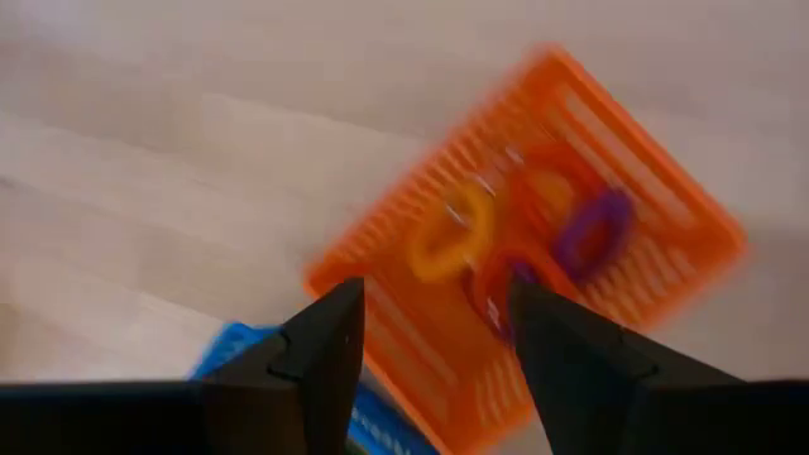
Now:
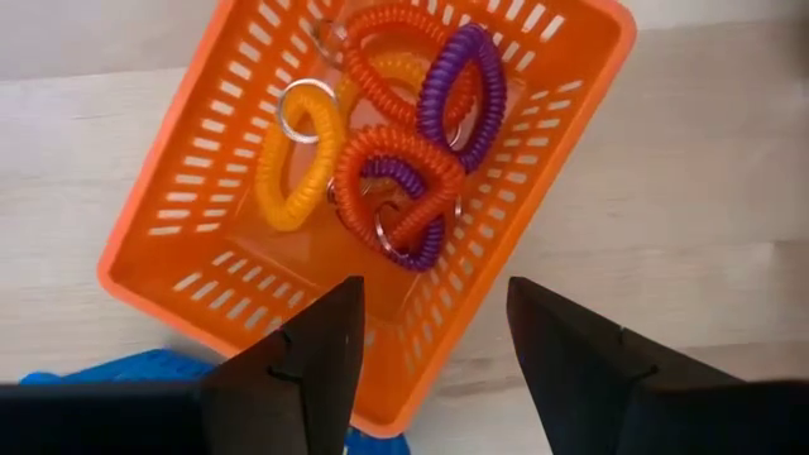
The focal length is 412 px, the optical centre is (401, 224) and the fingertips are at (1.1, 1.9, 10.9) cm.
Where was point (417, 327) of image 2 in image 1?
[496, 391]
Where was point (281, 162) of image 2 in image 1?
[434, 227]
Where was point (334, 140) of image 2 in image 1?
[484, 231]
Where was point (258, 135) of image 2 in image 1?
[424, 201]
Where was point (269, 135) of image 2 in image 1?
[431, 204]
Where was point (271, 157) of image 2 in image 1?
[429, 221]
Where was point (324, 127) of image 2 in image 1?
[480, 218]
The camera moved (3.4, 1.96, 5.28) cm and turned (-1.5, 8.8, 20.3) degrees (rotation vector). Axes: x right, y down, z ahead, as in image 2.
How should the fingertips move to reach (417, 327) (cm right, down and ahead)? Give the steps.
In image 1: (496, 391)
Lens distortion: small
Without the rotation = (496, 391) rotated by (1.5, -8.8, -20.3) degrees = (479, 343)
Shift in x = 479 - 417 = 62 px
Pixels from centre = 479 - 401 = 78 px
Depth = (focal length · move right - pixels from centre · move ahead) / shift = (412 · 3.4 - 78 · 5.28) / 62 = (1400.8 - 411.84) / 62 = 988.96 / 62 = 16.0 cm
Right of the camera = (x - centre x) · depth / focal length = (417 - 401) · 16.0 / 412 = 0.6 cm
Down from the camera = (y - centre y) · depth / focal length = (327 - 224) · 16.0 / 412 = 4.0 cm
Offset = (right, down, depth) - fingertips = (0.6, 4.0, 16.0) - (1.1, 1.9, 10.9) = (-0.5, 2.1, 5.1) cm
Would the fingertips close on that exact spot? no
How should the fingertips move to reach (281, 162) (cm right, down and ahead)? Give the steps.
In image 1: (434, 227)
Lens distortion: small
Without the rotation = (434, 227) rotated by (1.5, -8.8, -20.3) degrees = (369, 216)
Shift in x = 369 - 281 = 88 px
Pixels from centre = 369 - 401 = -32 px
Depth = (focal length · move right - pixels from centre · move ahead) / shift = (412 · 3.4 - (-32) · 5.28) / 88 = (1400.8 - (-168.96)) / 88 = 1569.76 / 88 = 17.8 cm
Right of the camera = (x - centre x) · depth / focal length = (281 - 401) · 17.8 / 412 = -5.2 cm
Down from the camera = (y - centre y) · depth / focal length = (162 - 224) · 17.8 / 412 = -2.7 cm
Offset = (right, down, depth) - fingertips = (-5.2, -2.7, 17.8) - (1.1, 1.9, 10.9) = (-6.3, -4.6, 6.9) cm
Would the fingertips close on that exact spot? no
